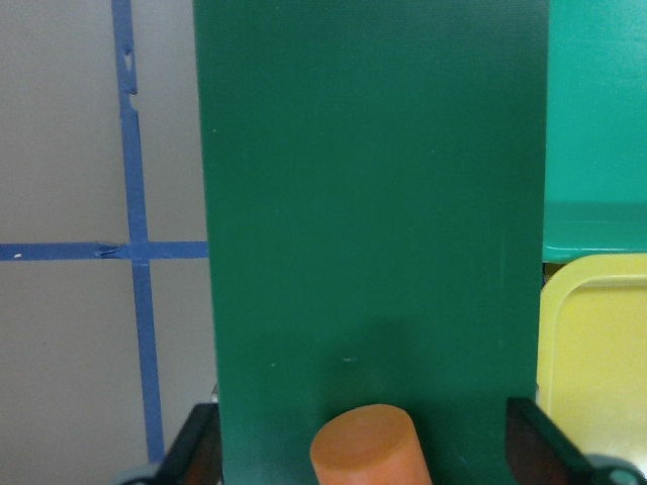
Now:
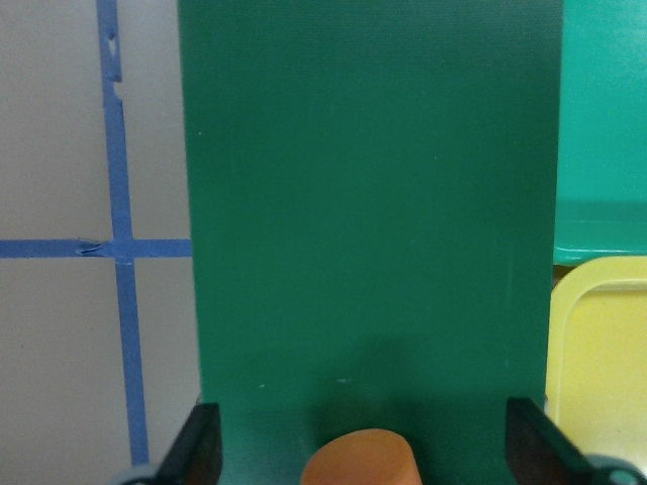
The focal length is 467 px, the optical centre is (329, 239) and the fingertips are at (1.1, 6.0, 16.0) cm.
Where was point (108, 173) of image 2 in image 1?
[125, 180]
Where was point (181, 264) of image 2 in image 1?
[195, 264]
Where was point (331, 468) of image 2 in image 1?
[337, 439]
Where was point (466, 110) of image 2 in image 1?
[461, 109]
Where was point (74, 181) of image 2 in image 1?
[92, 188]
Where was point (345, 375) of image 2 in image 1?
[349, 355]
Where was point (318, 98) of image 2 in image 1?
[324, 99]
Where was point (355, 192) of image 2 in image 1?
[358, 186]
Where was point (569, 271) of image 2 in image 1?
[559, 268]
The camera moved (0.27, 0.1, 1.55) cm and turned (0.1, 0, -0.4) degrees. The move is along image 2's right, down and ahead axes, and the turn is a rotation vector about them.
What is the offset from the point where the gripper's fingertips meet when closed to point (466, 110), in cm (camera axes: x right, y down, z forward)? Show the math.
In image 1: (461, 109)
Lens distortion: small
Without the rotation = (461, 109) rotated by (-0.1, 0, 0.4) degrees = (462, 111)
Shift in x = 462 - 466 = -4 px, too small to triangulate
Depth: about 18.8 cm
Right of the camera = (x - centre x) * depth / focal length = (466 - 329) * 18.8 / 467 = 5.5 cm
Down from the camera = (y - centre y) * depth / focal length = (110 - 239) * 18.8 / 467 = -5.2 cm
Offset = (right, down, depth) - fingertips = (5.5, -5.2, 18.8) - (1.1, 6.0, 16.0) = (4.4, -11.2, 2.8) cm
If I closed now, would that point be between the fingertips? no
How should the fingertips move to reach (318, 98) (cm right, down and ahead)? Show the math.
In image 1: (324, 99)
Lens distortion: small
Without the rotation = (324, 99) rotated by (-0.1, 0, 0.4) degrees = (325, 100)
Shift in x = 325 - 318 = 7 px, too small to triangulate
Depth: about 18.4 cm
Right of the camera = (x - centre x) * depth / focal length = (318 - 329) * 18.4 / 467 = -0.4 cm
Down from the camera = (y - centre y) * depth / focal length = (98 - 239) * 18.4 / 467 = -5.6 cm
Offset = (right, down, depth) - fingertips = (-0.4, -5.6, 18.4) - (1.1, 6.0, 16.0) = (-1.5, -11.6, 2.4) cm
If I closed now, would that point be between the fingertips? no
